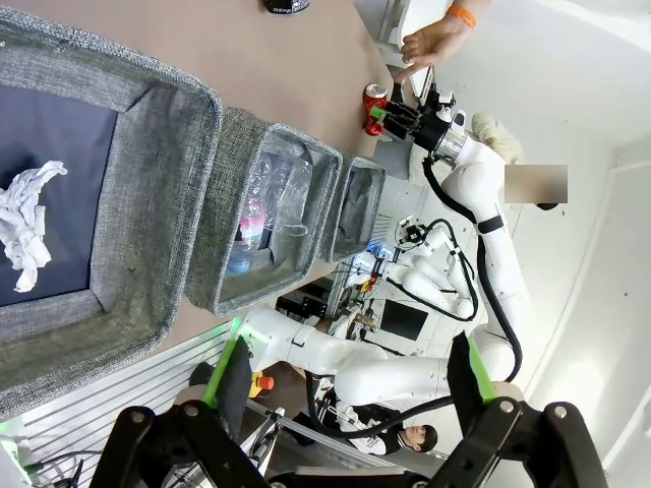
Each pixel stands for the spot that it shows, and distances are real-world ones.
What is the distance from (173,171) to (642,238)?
312.9cm

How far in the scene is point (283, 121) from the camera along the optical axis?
527 mm

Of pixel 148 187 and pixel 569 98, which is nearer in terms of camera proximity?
pixel 148 187

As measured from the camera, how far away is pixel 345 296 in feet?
7.514

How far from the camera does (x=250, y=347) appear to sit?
94.0 cm

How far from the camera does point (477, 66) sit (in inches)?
105.38

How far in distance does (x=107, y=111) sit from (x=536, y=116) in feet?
12.883

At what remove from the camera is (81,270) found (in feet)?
0.898

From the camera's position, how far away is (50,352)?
224 mm

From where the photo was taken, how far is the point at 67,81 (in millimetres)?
196

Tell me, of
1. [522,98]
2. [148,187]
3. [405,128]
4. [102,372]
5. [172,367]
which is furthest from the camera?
[522,98]

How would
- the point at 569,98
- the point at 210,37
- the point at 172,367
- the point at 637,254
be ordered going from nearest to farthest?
the point at 210,37
the point at 172,367
the point at 637,254
the point at 569,98

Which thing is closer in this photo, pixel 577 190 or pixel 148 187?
pixel 148 187

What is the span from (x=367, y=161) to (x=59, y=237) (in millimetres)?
620

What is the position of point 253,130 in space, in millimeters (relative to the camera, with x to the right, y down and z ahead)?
(-72, -115, 339)

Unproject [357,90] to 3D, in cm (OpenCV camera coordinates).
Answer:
(6.4, -34.9, 76.1)

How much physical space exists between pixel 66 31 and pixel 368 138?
2.949 ft

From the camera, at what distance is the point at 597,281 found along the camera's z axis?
267.7cm

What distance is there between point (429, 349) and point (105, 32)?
3.566m

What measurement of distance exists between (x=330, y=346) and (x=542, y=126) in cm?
346.1

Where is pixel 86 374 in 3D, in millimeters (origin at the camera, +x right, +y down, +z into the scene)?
(-176, 91, 217)

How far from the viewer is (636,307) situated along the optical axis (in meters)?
1.929

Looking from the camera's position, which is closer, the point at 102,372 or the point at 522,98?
the point at 102,372
